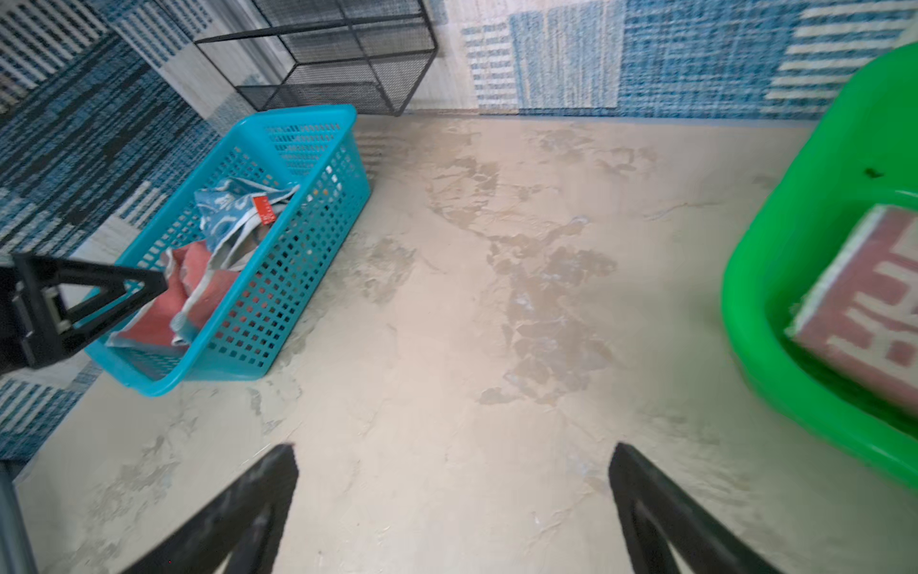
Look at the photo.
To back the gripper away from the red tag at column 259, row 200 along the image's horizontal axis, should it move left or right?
right
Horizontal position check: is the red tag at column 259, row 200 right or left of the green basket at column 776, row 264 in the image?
left
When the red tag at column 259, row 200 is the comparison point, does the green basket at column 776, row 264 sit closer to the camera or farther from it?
closer
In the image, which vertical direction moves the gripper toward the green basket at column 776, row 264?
up
